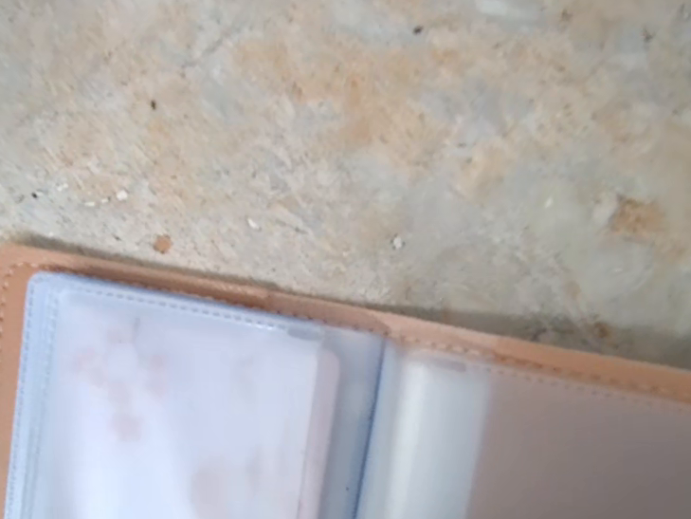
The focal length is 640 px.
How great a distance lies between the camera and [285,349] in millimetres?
121

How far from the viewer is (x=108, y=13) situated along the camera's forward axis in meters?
0.133

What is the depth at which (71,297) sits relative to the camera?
127 mm

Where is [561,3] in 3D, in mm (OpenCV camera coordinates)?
(37, -39, 121)

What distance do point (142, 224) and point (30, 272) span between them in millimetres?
26

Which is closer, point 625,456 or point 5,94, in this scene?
point 625,456

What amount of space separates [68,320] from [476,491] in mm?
86

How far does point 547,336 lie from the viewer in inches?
4.63

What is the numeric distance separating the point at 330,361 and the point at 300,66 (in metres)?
0.051

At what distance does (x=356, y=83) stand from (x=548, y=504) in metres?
0.081

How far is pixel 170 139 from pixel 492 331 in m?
0.071

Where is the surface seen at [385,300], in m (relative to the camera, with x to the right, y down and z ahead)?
(0.007, 0.008, 0.122)

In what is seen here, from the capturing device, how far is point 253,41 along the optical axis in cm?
12.8

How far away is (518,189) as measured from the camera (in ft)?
0.394

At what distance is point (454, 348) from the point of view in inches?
4.69

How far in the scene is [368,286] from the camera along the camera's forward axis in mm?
123

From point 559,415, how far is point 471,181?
0.043m

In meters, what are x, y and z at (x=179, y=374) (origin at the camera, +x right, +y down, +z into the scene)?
(-0.033, 0.022, 0.122)

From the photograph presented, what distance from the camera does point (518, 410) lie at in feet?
0.383
